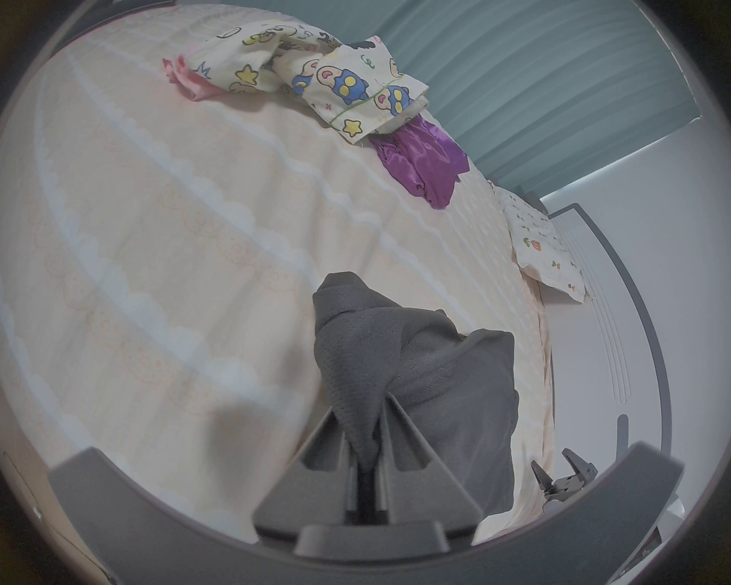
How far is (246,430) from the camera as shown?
76 millimetres

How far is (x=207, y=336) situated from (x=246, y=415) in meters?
0.04

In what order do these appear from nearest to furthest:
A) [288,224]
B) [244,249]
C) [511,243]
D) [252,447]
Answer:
[252,447] < [244,249] < [288,224] < [511,243]

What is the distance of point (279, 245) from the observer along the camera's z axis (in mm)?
119

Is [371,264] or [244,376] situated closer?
[244,376]

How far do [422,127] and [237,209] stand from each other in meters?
0.29

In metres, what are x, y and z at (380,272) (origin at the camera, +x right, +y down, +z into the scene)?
(0.014, -0.016, 0.166)

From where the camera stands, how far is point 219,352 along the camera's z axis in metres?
0.08

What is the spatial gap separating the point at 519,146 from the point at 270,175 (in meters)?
1.66

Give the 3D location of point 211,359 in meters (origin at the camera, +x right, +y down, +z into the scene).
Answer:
(-0.075, 0.033, 0.079)

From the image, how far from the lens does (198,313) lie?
0.08 metres

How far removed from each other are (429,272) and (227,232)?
190 mm

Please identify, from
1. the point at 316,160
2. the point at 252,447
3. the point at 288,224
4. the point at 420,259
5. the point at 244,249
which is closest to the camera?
the point at 252,447

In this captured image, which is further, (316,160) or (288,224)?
(316,160)

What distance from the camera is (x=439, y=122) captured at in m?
1.03

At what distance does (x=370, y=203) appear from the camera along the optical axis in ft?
0.61

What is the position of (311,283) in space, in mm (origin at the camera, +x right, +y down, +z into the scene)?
(-34, -6, 125)

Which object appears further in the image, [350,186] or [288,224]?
[350,186]

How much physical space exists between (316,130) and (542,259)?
0.81m

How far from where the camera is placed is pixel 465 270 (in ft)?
0.91

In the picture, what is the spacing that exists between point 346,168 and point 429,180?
129 millimetres

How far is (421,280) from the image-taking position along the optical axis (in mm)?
198

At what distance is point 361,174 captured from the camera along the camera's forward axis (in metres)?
0.20
